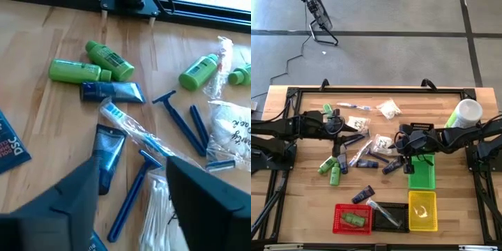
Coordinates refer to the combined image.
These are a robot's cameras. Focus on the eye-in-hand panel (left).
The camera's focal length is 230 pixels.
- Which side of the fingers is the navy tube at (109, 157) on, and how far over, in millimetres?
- 17 millimetres to the left
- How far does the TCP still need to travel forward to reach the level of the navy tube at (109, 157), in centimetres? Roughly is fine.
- 15 centimetres
